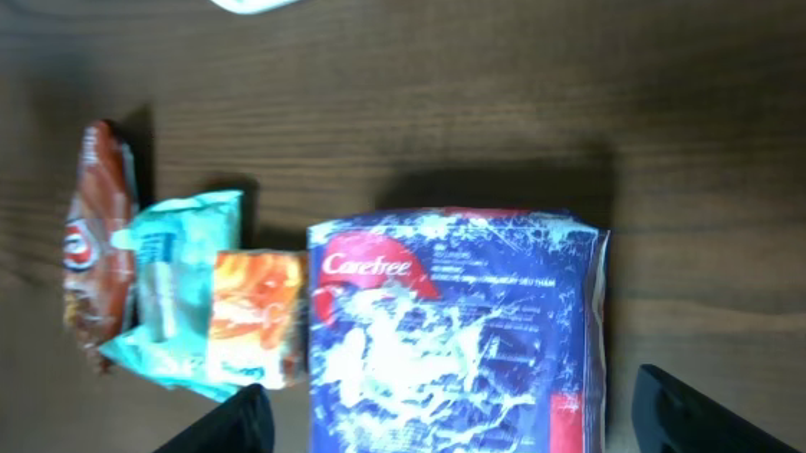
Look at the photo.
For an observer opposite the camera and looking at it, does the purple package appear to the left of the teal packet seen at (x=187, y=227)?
Yes.

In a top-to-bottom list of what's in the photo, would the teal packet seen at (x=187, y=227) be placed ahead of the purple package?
Yes.

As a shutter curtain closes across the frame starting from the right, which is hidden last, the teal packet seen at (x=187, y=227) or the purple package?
The teal packet.

